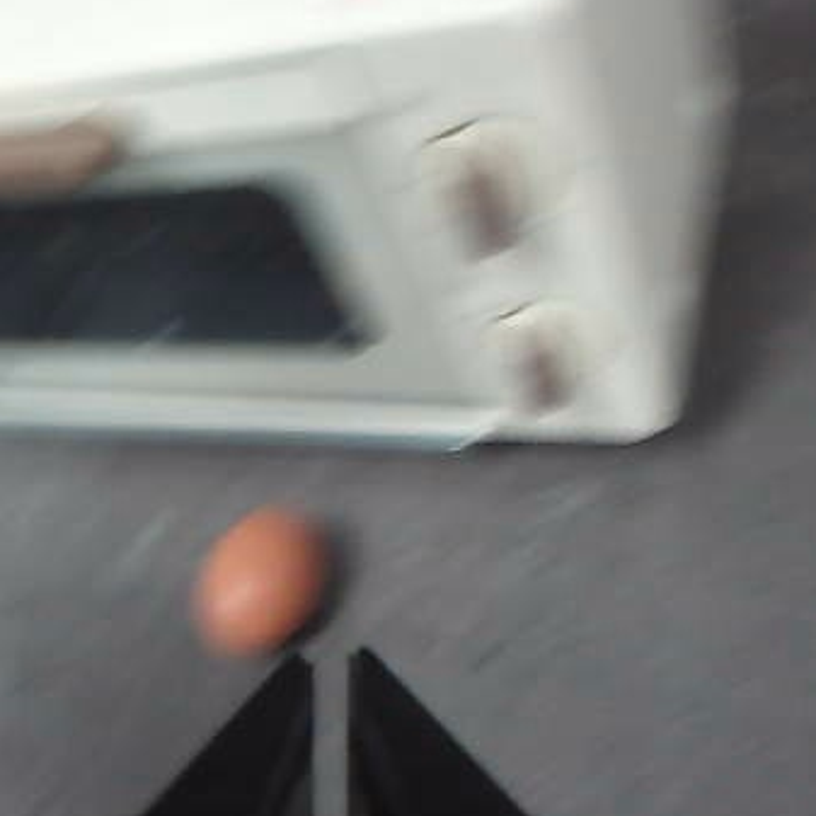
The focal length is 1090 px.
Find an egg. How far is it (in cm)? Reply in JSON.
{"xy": [260, 582], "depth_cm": 40.0}
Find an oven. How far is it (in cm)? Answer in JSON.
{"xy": [255, 207], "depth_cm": 37.3}
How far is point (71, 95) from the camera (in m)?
0.351
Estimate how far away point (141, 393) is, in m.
0.501
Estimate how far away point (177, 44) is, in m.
0.332
